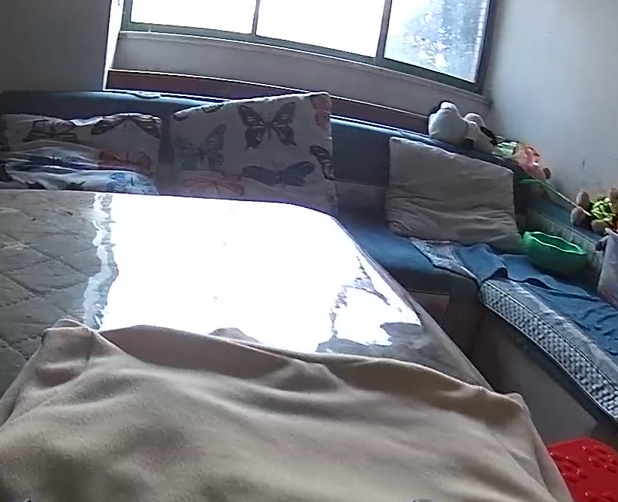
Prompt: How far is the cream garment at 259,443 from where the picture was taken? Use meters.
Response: 0.213

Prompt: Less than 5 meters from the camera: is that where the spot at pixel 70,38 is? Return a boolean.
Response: True

